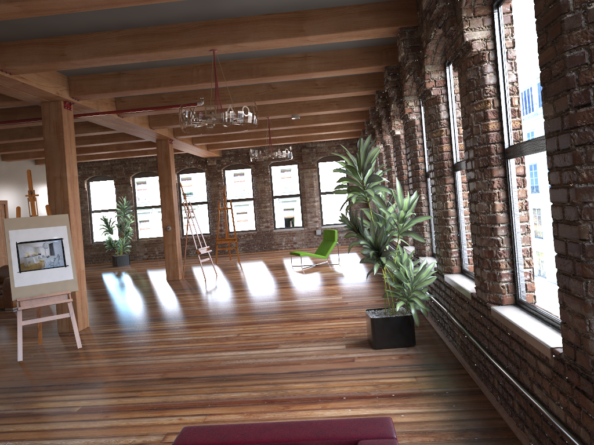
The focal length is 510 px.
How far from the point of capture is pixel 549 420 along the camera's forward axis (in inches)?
101

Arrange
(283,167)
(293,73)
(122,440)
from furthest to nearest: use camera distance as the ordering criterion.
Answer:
(283,167)
(293,73)
(122,440)

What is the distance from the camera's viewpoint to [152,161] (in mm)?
16158

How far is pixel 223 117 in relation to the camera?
4.93 meters

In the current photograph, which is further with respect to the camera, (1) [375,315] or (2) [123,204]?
(2) [123,204]

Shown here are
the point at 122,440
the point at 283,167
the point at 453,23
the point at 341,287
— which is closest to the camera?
the point at 122,440

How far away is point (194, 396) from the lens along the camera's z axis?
4.11 metres

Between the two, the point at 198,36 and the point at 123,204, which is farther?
the point at 123,204

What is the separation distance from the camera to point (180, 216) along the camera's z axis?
53.4ft

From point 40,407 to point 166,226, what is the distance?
7.21 metres

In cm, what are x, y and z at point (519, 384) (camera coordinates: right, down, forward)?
(127, 106, 294)

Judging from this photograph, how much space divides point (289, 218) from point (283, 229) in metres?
0.41

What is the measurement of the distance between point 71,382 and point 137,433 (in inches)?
61.9

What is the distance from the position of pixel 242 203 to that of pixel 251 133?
13.2ft

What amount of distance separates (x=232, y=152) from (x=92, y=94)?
919cm

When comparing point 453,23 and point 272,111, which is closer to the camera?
point 453,23

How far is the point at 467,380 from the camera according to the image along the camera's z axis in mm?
3994

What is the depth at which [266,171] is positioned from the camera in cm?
1588

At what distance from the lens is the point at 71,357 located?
558 cm

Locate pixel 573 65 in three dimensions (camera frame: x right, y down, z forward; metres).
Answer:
(1.12, -0.54, 2.08)

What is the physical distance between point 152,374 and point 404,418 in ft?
8.13

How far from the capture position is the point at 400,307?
536 centimetres

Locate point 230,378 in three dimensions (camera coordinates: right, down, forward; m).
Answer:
(-0.58, 1.57, 4.47)
